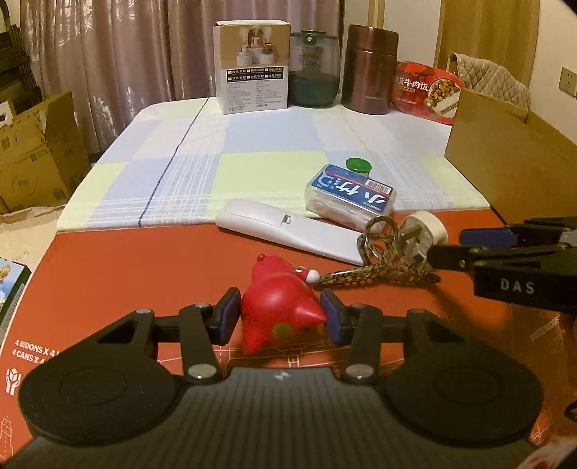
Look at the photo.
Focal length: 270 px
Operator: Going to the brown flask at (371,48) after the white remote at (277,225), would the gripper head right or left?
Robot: right
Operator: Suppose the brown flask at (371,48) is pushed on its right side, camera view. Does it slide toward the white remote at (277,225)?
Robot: yes
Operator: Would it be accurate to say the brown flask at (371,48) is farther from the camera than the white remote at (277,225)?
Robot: yes
